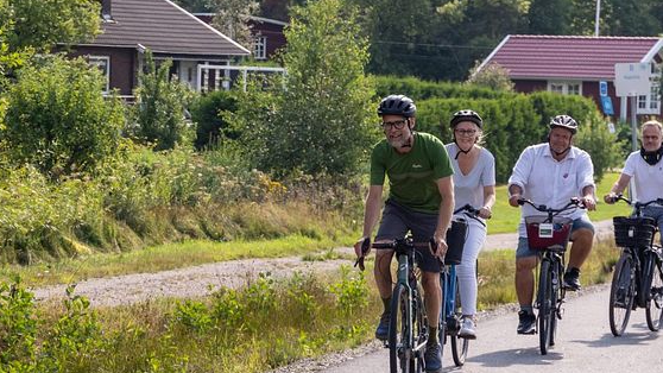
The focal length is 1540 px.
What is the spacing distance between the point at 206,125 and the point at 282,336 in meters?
29.1

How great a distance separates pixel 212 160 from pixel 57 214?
658cm

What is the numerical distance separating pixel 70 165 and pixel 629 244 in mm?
13081

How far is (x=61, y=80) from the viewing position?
81.1ft

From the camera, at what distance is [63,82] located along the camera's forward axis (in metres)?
24.7

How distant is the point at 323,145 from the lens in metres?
26.8

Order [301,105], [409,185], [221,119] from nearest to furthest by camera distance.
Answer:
1. [409,185]
2. [301,105]
3. [221,119]

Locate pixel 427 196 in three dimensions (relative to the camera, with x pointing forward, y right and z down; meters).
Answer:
(9.81, 0.61, 0.06)

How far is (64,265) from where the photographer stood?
1945 centimetres

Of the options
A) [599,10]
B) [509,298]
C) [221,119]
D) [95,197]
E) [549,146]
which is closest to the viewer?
[549,146]

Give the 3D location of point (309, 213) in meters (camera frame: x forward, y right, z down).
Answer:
(25.65, -0.37, 0.44)

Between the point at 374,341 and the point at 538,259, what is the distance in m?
1.52

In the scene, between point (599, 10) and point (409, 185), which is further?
point (599, 10)

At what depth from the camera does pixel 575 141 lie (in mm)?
39790

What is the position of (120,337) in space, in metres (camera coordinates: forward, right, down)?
(11.61, -1.58, 1.14)

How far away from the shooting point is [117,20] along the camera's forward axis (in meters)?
56.4

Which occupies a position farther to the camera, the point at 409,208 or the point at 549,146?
the point at 549,146

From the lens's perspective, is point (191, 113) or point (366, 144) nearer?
point (366, 144)

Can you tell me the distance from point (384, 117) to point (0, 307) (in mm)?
3945

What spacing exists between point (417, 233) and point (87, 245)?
11898 mm

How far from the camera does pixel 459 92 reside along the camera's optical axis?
4621cm

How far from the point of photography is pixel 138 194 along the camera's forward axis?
74.9 feet

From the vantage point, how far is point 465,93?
45.5 meters
